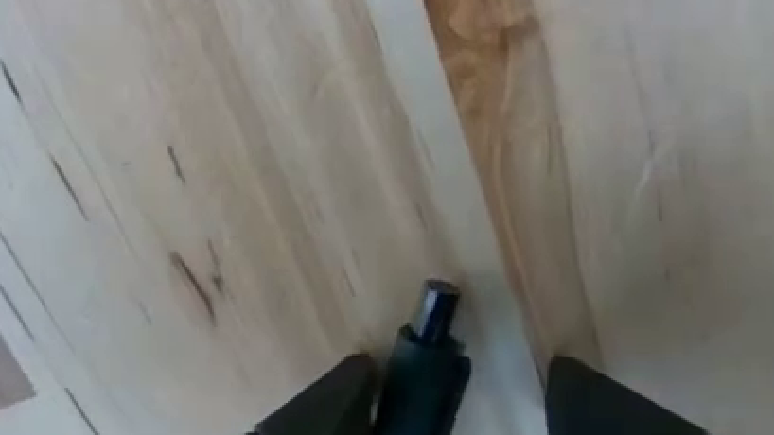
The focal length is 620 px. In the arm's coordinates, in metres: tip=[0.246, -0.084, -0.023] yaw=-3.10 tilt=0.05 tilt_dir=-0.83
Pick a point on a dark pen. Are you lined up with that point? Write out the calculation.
Dark pen: at (415, 405)
Where the gripper would land: (469, 386)
Gap right in the picture ≈ -0.009 m
Gap up in the picture ≈ 0.002 m
Picture right, in the arm's axes = (cos(yaw), sin(yaw)) = (cos(-3.10), sin(-3.10)) = (-0.999, -0.042)
Picture up, in the arm's axes = (-sin(yaw), cos(yaw)) = (0.042, -0.999)
Move = gap right * picture right + gap up * picture up = -0.009 * (-0.999, -0.042) + 0.002 * (0.042, -0.999) = (0.009, -0.002) m
Target = tip + move = (0.246, -0.084) + (0.009, -0.002) = (0.255, -0.086) m
Length of the move = sqrt(0.009^2 + (-0.002)^2) = 0.009 m
Lined up (within 0.02 m)? 0.009 < 0.02, so yes
